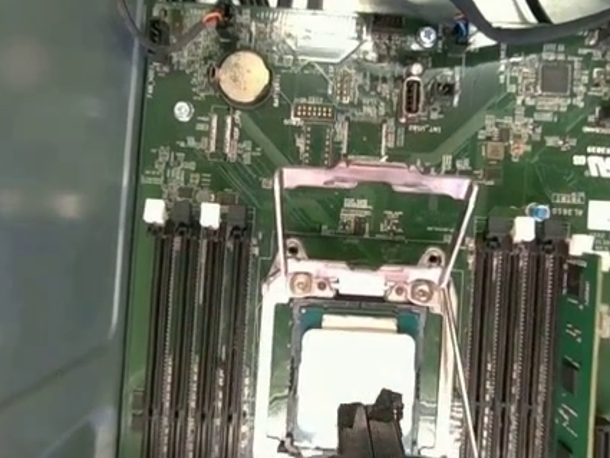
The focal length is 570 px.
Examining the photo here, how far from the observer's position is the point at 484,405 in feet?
0.726

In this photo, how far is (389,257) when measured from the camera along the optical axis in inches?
8.80

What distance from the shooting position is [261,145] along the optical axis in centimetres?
22.5

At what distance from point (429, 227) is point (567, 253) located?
5.2cm

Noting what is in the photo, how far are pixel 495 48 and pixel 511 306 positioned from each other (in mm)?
102

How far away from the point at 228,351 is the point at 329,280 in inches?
1.87

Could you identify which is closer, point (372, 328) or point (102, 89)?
point (102, 89)

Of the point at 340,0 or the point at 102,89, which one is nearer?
the point at 102,89

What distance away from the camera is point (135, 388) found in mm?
230

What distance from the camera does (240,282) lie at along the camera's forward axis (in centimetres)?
22.4

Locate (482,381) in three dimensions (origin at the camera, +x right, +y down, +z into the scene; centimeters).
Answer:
(6.9, 5.9, 22.1)

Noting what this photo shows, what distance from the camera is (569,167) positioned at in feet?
0.718

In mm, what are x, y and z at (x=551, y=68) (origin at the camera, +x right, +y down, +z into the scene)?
(98, -64, 218)

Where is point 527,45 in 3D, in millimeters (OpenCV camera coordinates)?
(89, -73, 218)

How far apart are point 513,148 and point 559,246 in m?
0.042

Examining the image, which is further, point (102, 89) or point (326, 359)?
point (326, 359)

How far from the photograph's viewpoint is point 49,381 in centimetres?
17.6

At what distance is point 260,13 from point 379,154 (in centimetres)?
7.4

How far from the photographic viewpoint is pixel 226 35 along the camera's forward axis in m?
0.224

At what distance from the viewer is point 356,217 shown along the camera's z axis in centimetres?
22.4

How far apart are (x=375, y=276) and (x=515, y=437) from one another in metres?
0.084
